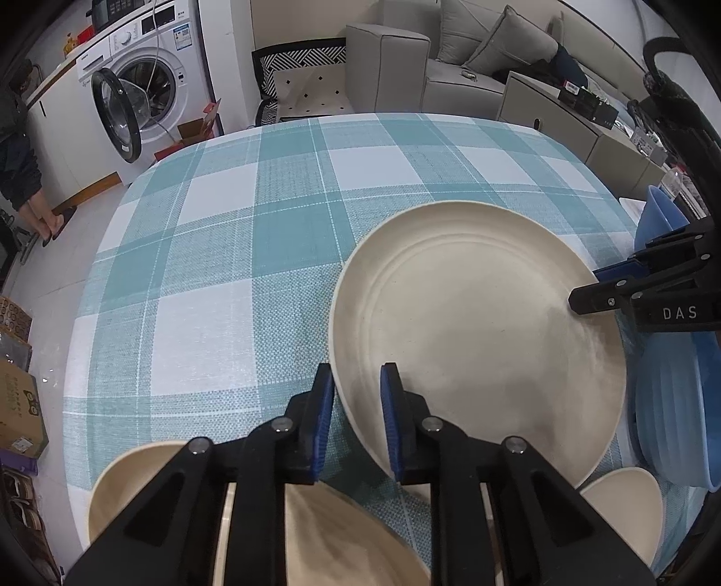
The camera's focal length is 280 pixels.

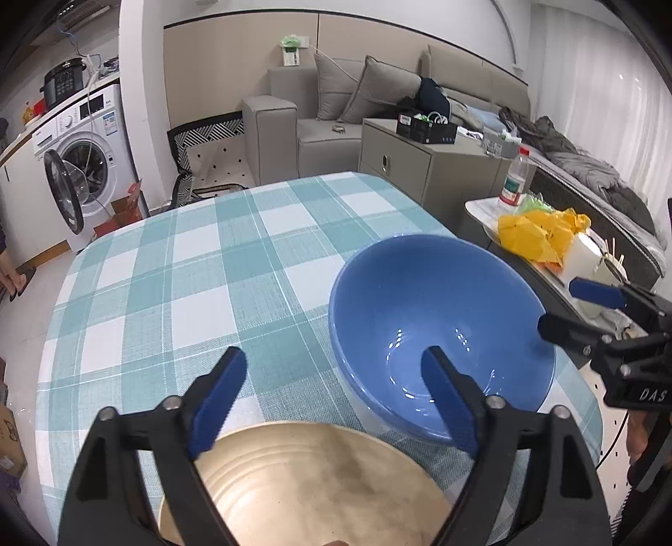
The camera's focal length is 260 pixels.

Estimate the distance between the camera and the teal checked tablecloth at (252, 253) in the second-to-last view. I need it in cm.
18.6 cm
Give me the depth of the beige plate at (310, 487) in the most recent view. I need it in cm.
14.6 cm
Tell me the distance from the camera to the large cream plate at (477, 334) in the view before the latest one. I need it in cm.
15.6 cm
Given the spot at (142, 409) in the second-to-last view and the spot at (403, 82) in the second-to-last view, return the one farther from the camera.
the spot at (403, 82) in the second-to-last view
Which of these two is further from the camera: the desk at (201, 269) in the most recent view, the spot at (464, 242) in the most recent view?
the desk at (201, 269) in the most recent view
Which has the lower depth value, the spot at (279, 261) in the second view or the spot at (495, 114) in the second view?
the spot at (279, 261) in the second view
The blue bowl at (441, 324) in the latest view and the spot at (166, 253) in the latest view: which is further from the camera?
the spot at (166, 253) in the latest view
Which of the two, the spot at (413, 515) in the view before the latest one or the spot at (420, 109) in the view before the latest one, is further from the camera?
the spot at (420, 109) in the view before the latest one
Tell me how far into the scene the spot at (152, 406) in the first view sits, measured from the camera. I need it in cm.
12.6 cm
